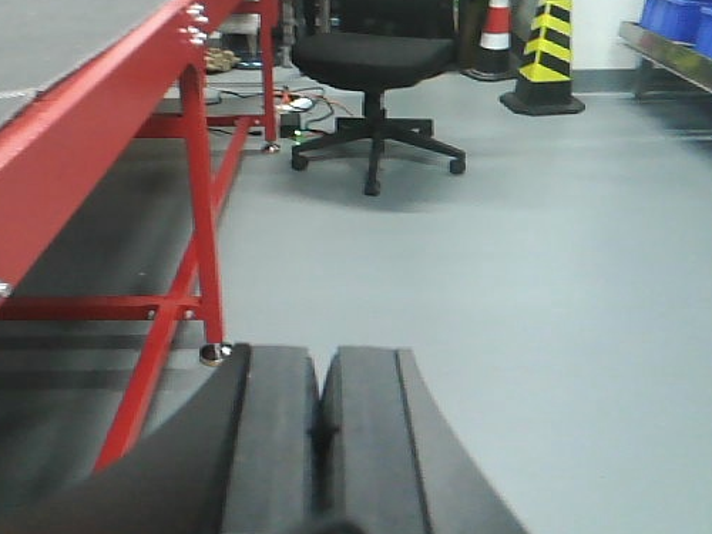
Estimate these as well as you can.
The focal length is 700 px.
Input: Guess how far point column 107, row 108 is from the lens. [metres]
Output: Approx. 0.81 meters
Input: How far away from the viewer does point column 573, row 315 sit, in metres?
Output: Approx. 1.78 meters
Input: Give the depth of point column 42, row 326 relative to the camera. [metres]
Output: Approx. 1.67 meters
